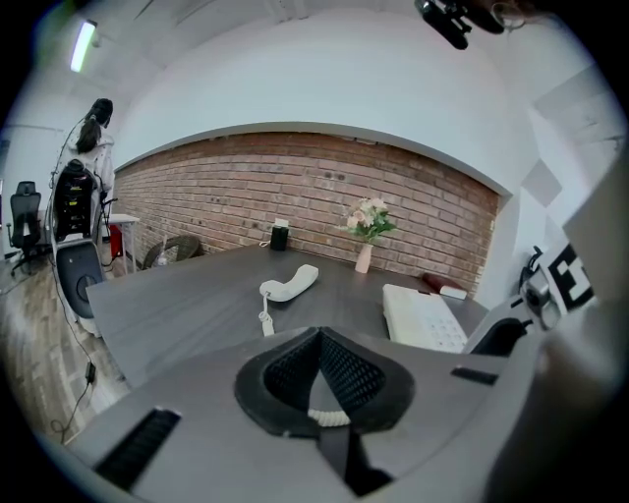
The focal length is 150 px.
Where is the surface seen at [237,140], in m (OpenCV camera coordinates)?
(-0.544, -0.769, 0.809)

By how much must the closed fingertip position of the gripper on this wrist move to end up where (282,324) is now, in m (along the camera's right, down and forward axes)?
(-0.065, 0.071, 0.125)

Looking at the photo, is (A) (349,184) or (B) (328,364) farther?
(A) (349,184)

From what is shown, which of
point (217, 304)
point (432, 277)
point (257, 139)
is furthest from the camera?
point (257, 139)

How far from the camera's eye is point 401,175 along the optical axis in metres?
0.688

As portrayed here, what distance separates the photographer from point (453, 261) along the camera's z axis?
2.292 ft

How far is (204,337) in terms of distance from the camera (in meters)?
0.161

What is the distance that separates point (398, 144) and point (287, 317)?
890mm

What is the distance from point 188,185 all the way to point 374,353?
4.971 ft

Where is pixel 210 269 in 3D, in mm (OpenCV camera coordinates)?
(-294, 49, 361)

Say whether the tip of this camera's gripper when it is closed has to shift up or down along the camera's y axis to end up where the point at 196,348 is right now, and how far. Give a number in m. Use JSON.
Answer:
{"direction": "down", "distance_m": 0.071}

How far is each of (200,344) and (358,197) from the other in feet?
2.700

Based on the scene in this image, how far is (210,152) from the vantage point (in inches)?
33.75

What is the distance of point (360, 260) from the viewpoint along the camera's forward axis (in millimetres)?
656

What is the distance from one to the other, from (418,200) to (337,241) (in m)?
0.504

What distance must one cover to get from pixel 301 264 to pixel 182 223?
1.181 m

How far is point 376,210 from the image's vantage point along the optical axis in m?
0.549

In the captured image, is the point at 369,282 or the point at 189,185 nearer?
the point at 369,282

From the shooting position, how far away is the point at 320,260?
28.01 inches

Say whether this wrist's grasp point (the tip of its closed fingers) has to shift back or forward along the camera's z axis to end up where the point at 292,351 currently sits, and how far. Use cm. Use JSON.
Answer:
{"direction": "back", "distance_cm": 3.8}

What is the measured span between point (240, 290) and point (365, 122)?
0.850 metres

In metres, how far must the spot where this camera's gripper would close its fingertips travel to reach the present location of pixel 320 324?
0.167

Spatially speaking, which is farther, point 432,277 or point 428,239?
point 428,239

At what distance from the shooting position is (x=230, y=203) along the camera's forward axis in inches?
34.81

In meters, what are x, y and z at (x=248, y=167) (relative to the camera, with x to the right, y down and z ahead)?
(-0.437, -0.545, 0.828)

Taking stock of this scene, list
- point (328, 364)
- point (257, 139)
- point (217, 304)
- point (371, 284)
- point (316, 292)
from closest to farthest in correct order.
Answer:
point (328, 364)
point (217, 304)
point (316, 292)
point (371, 284)
point (257, 139)

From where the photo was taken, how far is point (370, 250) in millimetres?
640
